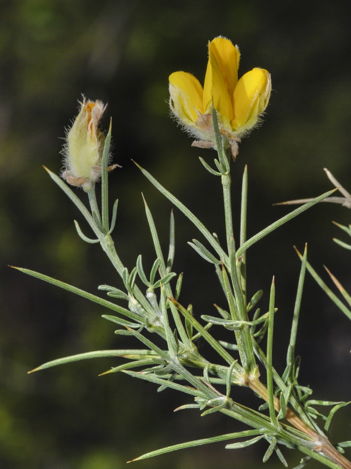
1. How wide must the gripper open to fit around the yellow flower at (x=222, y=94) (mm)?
15 millimetres
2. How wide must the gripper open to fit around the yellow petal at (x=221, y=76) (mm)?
5 millimetres
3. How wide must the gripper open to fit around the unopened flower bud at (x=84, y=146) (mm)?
6 millimetres
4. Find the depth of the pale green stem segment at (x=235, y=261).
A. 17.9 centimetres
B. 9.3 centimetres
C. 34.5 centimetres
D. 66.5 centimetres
B.
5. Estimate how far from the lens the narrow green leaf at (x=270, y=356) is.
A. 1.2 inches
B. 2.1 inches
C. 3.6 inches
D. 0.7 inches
C.
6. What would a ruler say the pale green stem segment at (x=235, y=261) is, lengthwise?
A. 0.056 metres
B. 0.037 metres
B.
